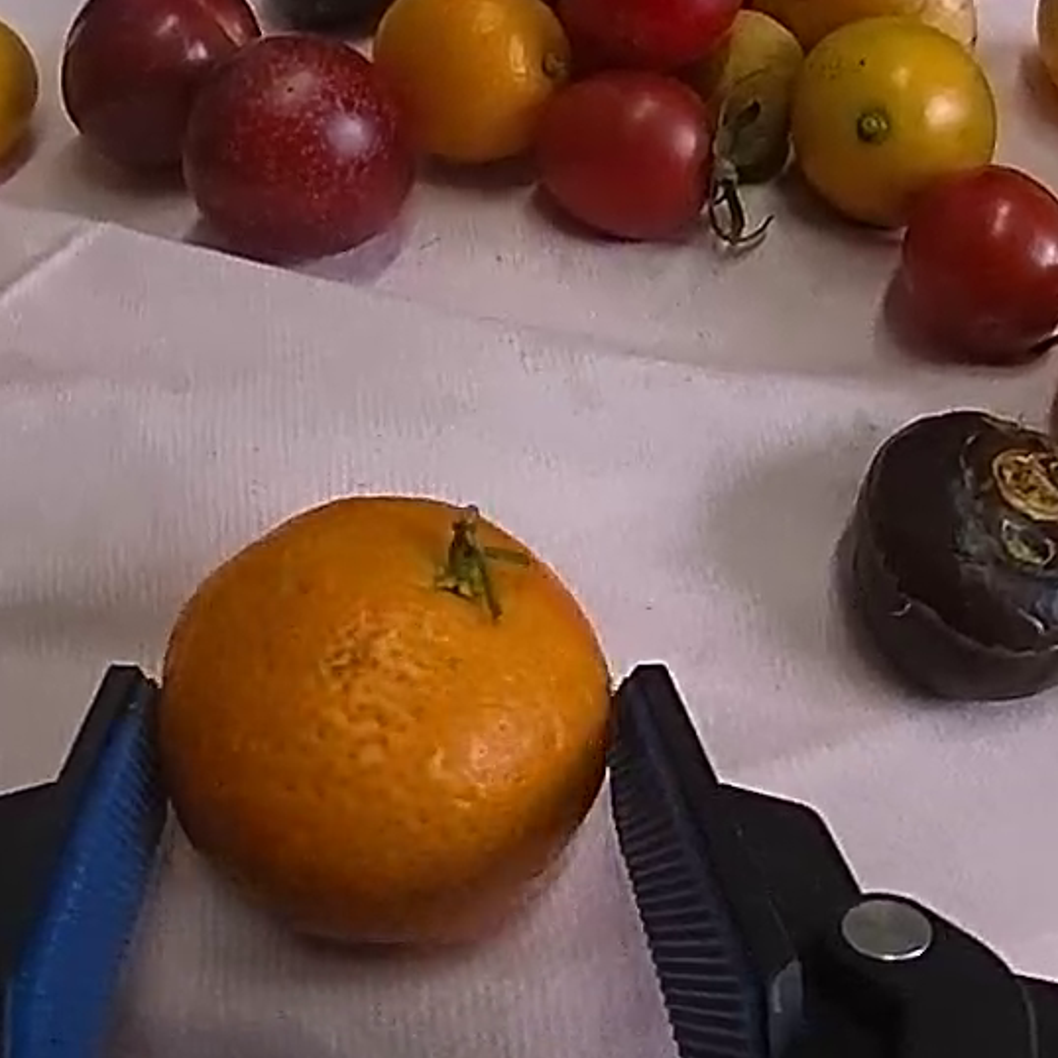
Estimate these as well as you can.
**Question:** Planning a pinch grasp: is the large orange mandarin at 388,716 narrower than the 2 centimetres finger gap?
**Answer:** no

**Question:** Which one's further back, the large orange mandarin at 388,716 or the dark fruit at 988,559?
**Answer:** the dark fruit

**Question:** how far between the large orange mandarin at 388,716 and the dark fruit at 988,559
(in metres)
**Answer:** 0.078 metres

